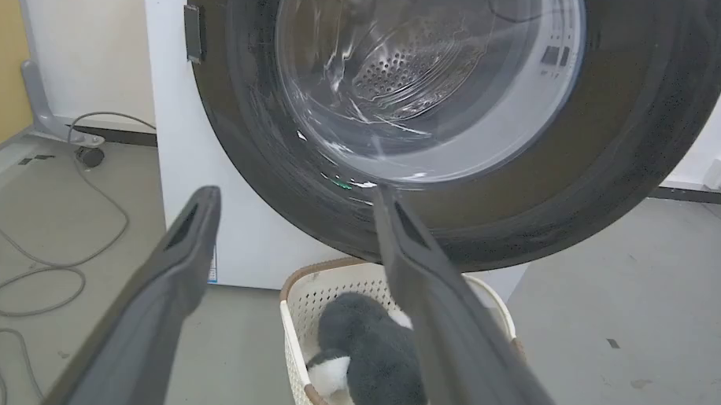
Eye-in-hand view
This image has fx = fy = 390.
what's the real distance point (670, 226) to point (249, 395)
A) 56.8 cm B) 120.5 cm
B)
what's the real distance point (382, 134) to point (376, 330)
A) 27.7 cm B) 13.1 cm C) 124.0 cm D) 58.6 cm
A)
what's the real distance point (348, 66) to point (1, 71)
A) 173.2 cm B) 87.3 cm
B)
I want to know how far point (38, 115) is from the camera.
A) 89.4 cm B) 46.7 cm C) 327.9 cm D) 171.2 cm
A)
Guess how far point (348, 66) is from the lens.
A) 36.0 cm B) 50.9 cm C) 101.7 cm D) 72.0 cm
B)
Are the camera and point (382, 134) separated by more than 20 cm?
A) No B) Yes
B)
